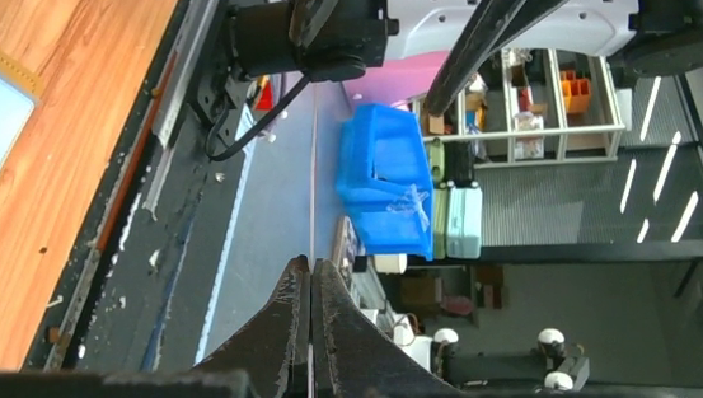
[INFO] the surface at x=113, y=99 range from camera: 338 millimeters.
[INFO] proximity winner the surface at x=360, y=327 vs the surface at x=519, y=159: The surface at x=360, y=327.
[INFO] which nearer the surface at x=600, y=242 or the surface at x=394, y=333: The surface at x=394, y=333.
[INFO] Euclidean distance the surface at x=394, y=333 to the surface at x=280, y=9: 706 millimeters.
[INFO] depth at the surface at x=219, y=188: 461 millimeters.
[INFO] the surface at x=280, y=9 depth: 470 millimeters.
